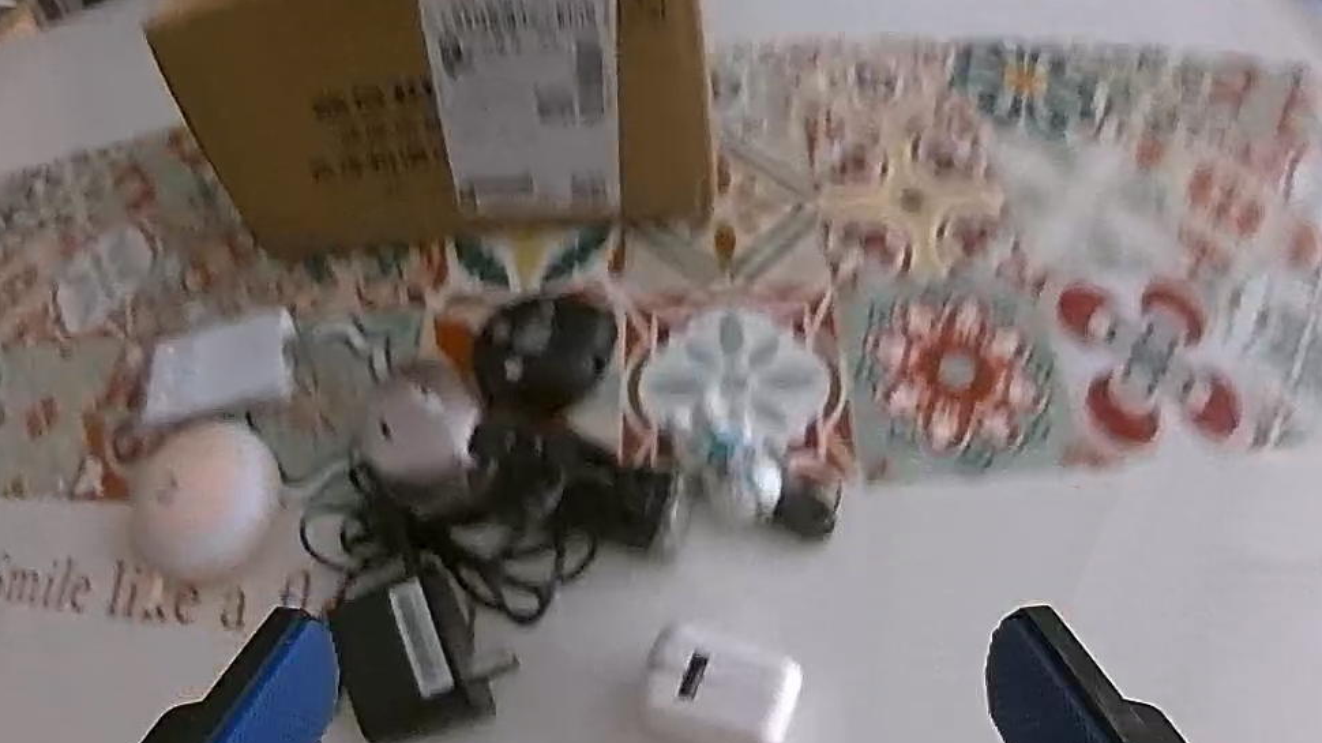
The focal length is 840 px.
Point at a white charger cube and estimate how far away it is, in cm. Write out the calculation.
Position in the image: (718, 691)
Endpoints: (644, 668), (791, 720)
Size in pixels = sqrt((791 - 644)^2 + (720 - 668)^2) = 156 px
Physical size: about 4.4 cm
Depth = focal length * physical size / size in pixels = 840 * 4.4 / 156 = 23.7 cm
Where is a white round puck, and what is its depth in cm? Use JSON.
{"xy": [203, 494], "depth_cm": 29.3}
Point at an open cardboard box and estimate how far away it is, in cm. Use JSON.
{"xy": [459, 57], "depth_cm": 30.5}
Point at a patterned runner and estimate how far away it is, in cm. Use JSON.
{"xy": [1059, 289], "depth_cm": 34.6}
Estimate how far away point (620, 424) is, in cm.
33.1
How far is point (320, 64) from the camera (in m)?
0.302
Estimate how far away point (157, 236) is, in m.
0.439
